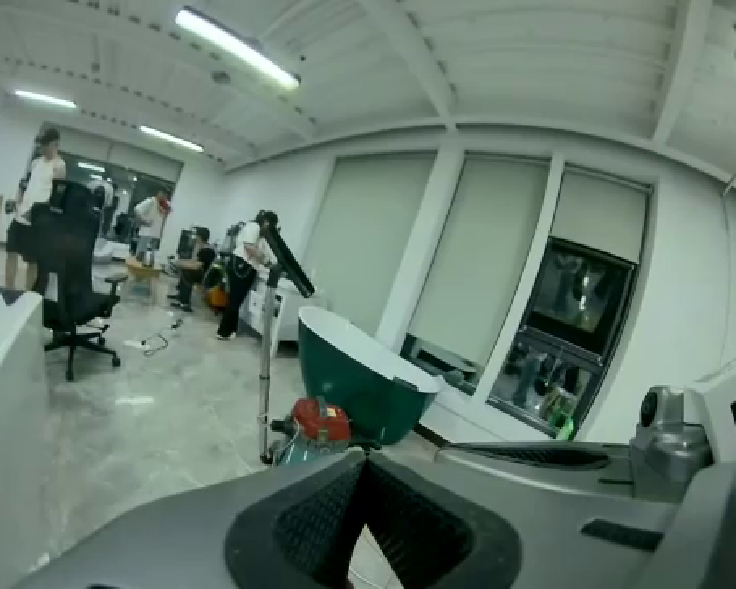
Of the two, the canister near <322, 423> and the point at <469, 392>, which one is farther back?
My answer is the point at <469, 392>.
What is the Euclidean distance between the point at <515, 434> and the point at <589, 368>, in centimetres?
Around 76.5 cm.
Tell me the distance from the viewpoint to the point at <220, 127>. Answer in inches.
About 138.1 in from the camera.
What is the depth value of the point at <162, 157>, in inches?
About 156.2 in from the camera.
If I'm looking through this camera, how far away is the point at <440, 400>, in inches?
Maybe 69.1 in.
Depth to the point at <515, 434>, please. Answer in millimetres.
Roughly 1426 mm.
